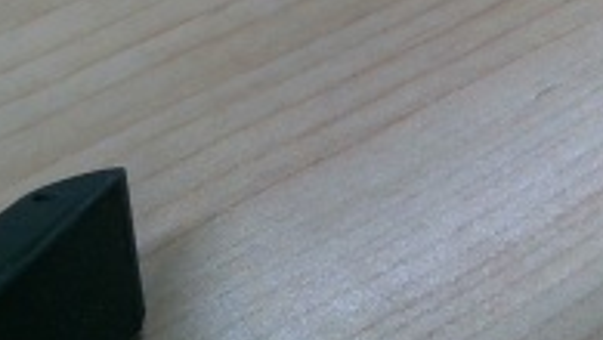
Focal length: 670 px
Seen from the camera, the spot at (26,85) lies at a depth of 15 centimetres.
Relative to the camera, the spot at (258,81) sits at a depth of 14 centimetres.
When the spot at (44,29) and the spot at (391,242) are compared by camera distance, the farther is the spot at (44,29).
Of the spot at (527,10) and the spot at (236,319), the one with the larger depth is the spot at (527,10).
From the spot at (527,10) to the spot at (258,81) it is 6 centimetres.
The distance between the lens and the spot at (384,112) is 13 centimetres.
